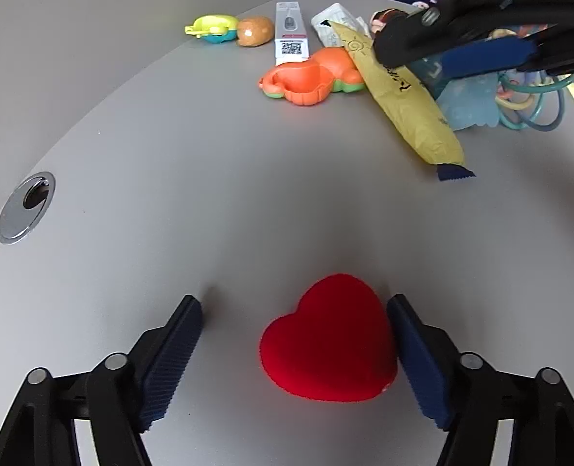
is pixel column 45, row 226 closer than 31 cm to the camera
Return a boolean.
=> true
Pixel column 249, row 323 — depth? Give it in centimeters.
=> 11
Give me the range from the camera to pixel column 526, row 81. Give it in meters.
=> 0.15
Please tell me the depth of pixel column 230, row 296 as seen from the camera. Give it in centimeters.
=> 12
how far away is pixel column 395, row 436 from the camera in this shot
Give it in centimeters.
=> 9
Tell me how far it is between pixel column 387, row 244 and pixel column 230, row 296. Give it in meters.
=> 0.07
